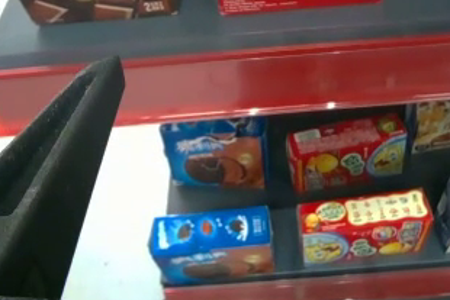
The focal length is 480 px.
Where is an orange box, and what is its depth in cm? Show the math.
Pixel: (378, 223)
Endpoints: (302, 235), (432, 218)
Span in the image = sqrt((432 - 302)^2 + (235 - 218)^2) = 131 px
True span: about 14.6 cm
Distance from the camera = focal length * true span / span in the image = 480 * 14.6 / 131 = 53.5 cm
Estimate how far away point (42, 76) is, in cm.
26.3
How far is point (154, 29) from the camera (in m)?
0.271
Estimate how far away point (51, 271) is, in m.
0.090
